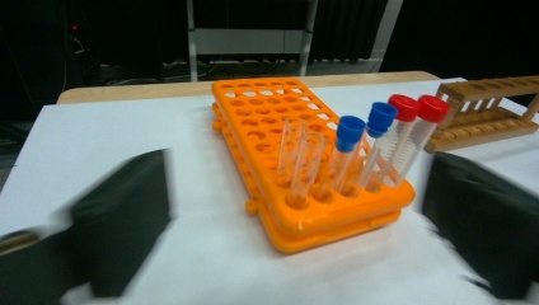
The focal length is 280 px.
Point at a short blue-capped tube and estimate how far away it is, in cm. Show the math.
Pixel: (351, 127)
Edges: (343, 152), (354, 117)
Span in the image = √((354 - 343)² + (152 - 117)²) = 37 px
True span ≈ 2.3 cm
Distance from the camera = focal length · true span / span in the image = 280 · 2.3 / 37 = 17.4 cm
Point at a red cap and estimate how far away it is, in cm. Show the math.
Pixel: (407, 106)
Edges: (389, 103), (418, 113)
Span in the image = √((418 - 389)² + (113 - 103)²) = 31 px
True span ≈ 1.9 cm
Distance from the camera = focal length · true span / span in the image = 280 · 1.9 / 31 = 17.2 cm
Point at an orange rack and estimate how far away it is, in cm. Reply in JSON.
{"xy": [254, 103], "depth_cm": 32.9}
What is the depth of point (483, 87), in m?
0.342
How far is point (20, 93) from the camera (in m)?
1.086
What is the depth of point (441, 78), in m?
1.230
